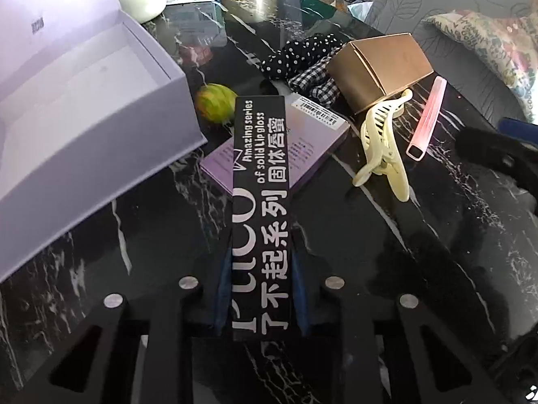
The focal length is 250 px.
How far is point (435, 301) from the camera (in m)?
0.105
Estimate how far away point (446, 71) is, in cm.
32.5
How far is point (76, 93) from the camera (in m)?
0.216
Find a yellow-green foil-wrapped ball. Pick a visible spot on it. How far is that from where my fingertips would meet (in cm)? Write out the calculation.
Where the fingertips would meet: pixel (258, 235), depth ≈ 13.1 cm
Yellow-green foil-wrapped ball: pixel (215, 100), depth ≈ 16.0 cm
Forward = object depth - fingertip depth = 16.0 - 13.1 = 2.9 cm
Right of the fingertips ≈ -2.8 cm
Down from the fingertips ≈ -8.2 cm
Straight-line distance = √(forward² + right² + down²) = √(2.9² + (-2.8)² + (-8.2)²) = 9.1 cm
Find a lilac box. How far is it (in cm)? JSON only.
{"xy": [315, 133], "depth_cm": 15.4}
